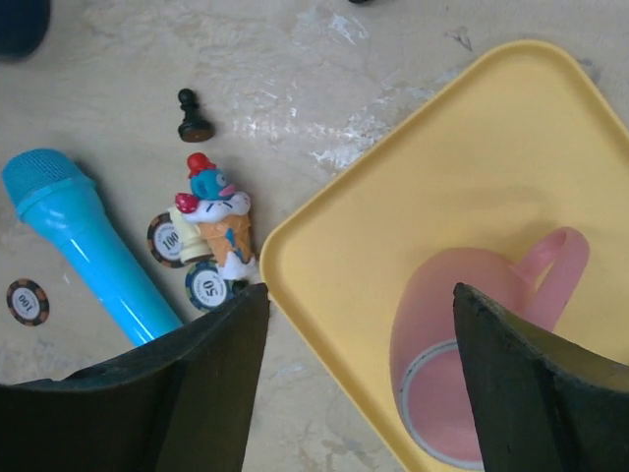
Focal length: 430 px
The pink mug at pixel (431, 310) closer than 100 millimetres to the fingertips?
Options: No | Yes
Yes
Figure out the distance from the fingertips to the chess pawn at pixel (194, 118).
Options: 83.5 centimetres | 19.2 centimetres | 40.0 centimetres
19.2 centimetres
